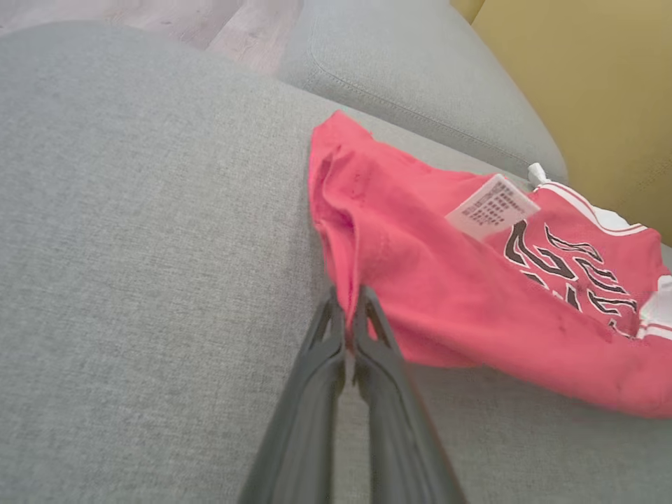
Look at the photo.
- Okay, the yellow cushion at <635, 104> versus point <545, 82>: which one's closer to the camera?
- the yellow cushion at <635, 104>
